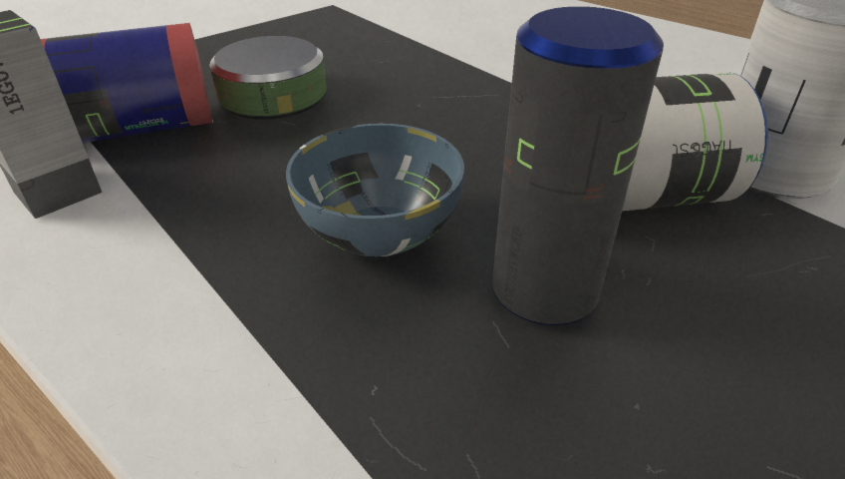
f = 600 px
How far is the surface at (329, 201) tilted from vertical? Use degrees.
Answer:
42
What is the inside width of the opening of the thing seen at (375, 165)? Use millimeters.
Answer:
88
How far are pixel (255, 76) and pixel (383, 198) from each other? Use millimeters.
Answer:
150
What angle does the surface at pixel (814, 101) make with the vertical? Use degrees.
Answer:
0
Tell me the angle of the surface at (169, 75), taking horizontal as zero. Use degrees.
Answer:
65
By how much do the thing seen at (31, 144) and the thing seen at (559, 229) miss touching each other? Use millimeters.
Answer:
249
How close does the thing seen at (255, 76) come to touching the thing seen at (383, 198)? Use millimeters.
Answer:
113
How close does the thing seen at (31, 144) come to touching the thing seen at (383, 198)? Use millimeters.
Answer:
134
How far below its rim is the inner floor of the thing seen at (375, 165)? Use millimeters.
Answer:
42
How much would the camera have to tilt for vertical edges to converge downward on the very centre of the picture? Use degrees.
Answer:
51
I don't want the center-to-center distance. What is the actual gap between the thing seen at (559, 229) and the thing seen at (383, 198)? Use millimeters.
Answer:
25
